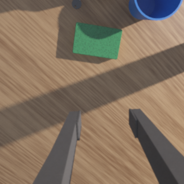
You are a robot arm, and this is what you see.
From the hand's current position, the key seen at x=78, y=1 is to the left.
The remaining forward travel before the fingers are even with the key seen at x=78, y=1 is 25.2 cm.
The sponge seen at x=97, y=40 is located 24.0 cm from the end effector's fingertips.
